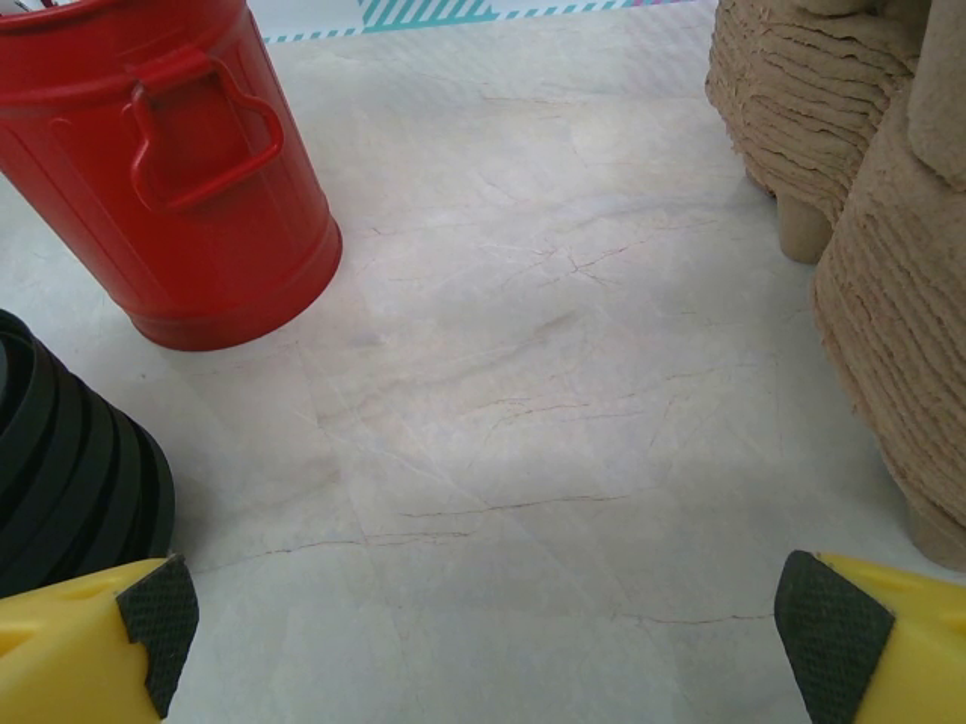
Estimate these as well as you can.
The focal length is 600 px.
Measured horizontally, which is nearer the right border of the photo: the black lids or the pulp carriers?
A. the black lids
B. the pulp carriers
B
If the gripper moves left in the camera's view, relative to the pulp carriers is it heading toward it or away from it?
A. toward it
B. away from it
B
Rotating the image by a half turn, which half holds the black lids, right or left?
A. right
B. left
A
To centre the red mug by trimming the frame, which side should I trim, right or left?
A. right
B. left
A
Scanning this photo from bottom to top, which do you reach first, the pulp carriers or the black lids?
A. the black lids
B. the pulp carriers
A
